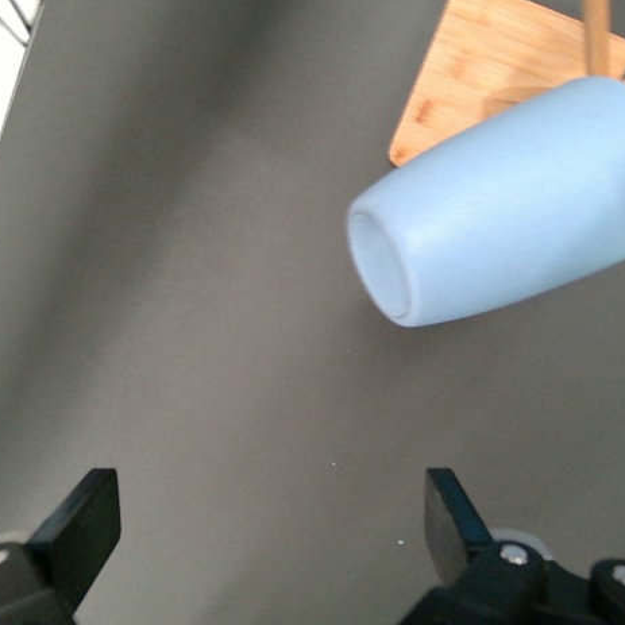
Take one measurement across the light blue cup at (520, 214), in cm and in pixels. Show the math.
Real size ≈ 6.8 cm
Endpoints: (480, 124), (553, 286)
Size in the image = √((553 − 480)² + (286 − 124)²) = 178 px
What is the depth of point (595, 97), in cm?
19.1
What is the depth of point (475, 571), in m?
0.102
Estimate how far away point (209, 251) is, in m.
0.552
